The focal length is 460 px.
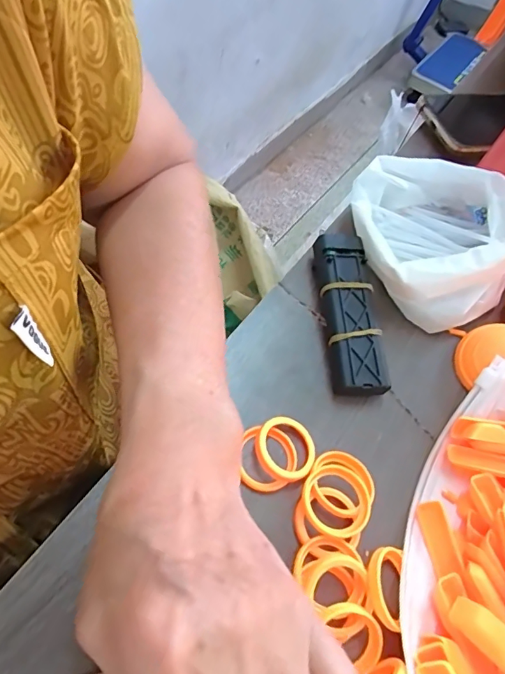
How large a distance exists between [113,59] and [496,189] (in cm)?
25.8

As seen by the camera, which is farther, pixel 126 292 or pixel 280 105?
pixel 280 105

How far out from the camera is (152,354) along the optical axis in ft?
0.667

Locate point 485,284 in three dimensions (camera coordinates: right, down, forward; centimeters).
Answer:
(14.8, -3.5, 30.6)

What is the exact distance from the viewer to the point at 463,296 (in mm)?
306

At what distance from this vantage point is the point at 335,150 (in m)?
1.554

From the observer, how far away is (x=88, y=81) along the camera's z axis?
192 millimetres

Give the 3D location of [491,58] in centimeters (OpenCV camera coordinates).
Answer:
(28.0, -32.9, 54.1)

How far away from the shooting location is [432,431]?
11.53 inches

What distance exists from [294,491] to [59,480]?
4.99 inches

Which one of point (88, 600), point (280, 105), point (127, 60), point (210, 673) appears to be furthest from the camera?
point (280, 105)

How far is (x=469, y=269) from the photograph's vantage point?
0.974 feet

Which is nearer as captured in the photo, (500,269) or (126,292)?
(126,292)

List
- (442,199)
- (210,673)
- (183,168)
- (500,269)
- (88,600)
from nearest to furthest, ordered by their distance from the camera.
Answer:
(210,673) < (88,600) < (183,168) < (500,269) < (442,199)

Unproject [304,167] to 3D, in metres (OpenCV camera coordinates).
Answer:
(0.167, -0.555, 1.486)

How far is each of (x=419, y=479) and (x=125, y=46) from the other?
277 mm

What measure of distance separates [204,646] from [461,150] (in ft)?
1.372

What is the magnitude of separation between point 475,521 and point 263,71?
110.6cm

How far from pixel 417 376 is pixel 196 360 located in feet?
0.544

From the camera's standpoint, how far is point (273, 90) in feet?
3.936

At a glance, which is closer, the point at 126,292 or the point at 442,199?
the point at 126,292

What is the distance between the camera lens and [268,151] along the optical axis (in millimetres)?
1416

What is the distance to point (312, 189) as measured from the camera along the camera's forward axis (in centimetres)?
147.0
